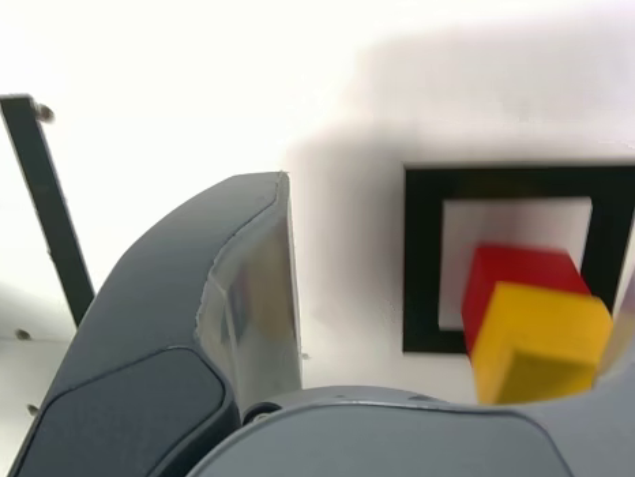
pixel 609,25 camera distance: 201 millimetres
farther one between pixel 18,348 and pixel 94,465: pixel 18,348
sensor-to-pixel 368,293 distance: 271 millimetres
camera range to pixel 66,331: 312 millimetres
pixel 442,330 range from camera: 277 millimetres
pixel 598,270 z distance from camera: 250 millimetres
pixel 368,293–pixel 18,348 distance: 224 millimetres
